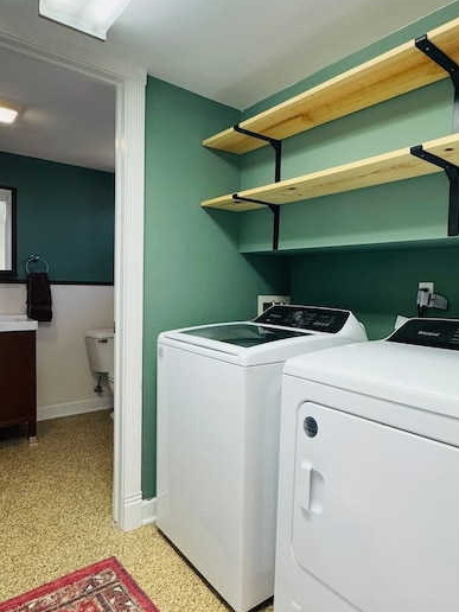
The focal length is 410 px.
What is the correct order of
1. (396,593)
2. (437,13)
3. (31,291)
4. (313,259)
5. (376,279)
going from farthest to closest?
(31,291)
(313,259)
(376,279)
(437,13)
(396,593)

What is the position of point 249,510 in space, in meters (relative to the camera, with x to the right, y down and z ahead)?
(0.08, 0.73, 1.47)

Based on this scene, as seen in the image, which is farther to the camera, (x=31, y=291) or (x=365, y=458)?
(x=31, y=291)

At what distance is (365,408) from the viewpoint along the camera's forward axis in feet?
3.33

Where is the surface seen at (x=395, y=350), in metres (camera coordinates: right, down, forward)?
(0.59, 0.16, 1.38)

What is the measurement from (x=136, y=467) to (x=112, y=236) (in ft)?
8.13

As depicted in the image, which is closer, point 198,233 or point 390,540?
point 390,540

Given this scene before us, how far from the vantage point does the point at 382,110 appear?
1.64m

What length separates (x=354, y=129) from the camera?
1.77 metres

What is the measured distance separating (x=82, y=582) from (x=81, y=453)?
1394mm

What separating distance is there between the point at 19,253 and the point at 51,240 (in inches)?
10.7

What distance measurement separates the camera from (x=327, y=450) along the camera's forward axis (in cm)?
112

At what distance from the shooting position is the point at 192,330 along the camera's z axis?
2003mm

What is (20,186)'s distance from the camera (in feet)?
12.0

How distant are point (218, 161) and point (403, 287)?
1.24 metres

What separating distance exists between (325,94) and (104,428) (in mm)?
3031

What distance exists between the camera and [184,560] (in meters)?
1.89

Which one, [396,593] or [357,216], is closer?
[396,593]

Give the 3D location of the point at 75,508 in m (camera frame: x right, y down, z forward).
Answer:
(-0.79, 1.07, 2.33)

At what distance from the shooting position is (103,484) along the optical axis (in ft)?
8.49

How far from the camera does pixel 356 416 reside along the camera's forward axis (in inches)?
41.0

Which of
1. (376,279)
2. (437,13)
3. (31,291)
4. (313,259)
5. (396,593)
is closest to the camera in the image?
(396,593)

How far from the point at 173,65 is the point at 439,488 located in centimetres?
206
